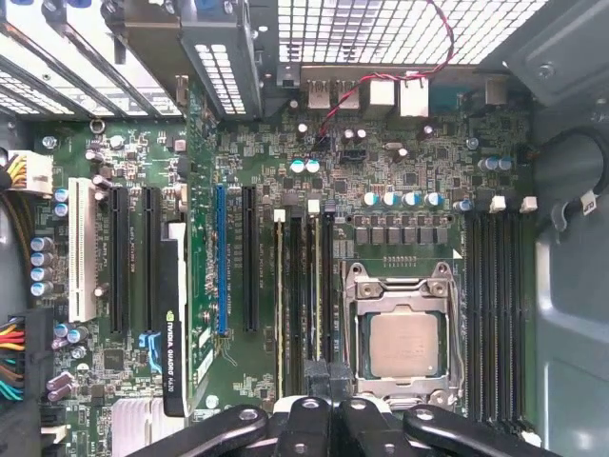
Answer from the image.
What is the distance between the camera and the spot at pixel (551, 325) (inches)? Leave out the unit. 9.3
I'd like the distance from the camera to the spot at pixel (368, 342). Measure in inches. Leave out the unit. 9.4
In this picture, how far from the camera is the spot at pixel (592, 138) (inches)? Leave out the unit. 7.9
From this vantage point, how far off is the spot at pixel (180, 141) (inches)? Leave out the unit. 9.3
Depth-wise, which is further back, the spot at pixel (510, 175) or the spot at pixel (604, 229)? spot at pixel (510, 175)
